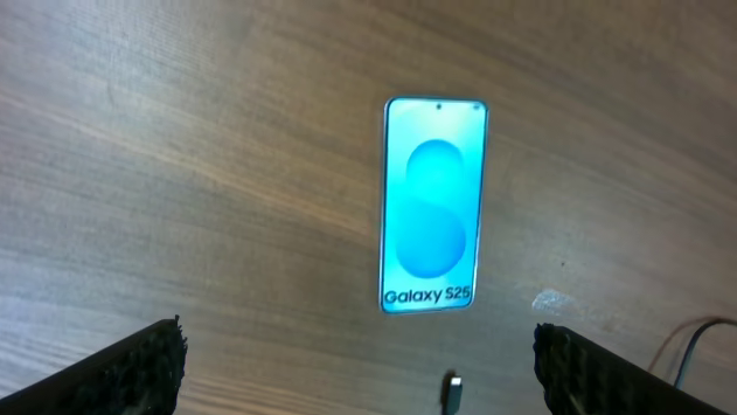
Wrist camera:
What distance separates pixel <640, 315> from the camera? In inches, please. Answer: Close to 12.8 inches.
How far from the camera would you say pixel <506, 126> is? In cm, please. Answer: It's 26.4 centimeters away.
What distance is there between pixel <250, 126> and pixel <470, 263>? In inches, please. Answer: They're about 6.8 inches apart.
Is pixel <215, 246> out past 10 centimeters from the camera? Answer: Yep
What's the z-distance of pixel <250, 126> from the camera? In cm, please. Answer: About 22.7 centimeters.
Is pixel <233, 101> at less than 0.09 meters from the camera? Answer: Nope
